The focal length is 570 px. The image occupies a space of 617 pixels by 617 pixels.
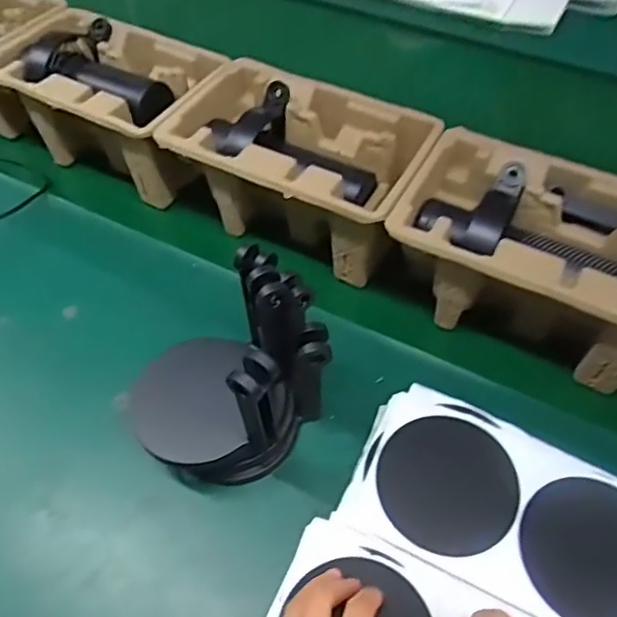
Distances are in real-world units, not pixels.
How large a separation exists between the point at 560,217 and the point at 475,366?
144 mm

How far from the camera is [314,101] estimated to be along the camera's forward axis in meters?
0.556

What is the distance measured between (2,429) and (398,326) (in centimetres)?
34.2

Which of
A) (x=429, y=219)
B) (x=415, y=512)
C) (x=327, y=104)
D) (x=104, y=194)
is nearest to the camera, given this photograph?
(x=415, y=512)

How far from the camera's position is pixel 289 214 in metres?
0.564

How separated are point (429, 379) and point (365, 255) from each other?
0.387ft

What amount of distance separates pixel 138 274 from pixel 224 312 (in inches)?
3.82

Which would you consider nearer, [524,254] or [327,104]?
[524,254]

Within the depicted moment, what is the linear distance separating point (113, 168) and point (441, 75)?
0.631 meters

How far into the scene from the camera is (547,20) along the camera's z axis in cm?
79.2

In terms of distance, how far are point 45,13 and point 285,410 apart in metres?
0.523

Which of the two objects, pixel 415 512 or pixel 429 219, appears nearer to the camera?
pixel 415 512

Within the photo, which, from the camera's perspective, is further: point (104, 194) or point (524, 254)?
point (104, 194)

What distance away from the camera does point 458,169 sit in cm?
51.0

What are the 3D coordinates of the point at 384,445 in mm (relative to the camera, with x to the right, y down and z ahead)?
(54, 98, 410)

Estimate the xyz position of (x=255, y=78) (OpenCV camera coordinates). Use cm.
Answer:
(-5.2, -22.6, 56.4)

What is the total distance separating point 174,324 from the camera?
19.65 inches

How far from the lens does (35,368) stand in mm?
480

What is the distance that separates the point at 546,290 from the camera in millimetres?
405

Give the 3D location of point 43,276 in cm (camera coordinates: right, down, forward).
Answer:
(-24.3, -3.0, 52.8)

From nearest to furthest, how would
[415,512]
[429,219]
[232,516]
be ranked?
[415,512], [232,516], [429,219]

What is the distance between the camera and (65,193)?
2.033 feet

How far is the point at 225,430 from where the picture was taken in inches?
15.98
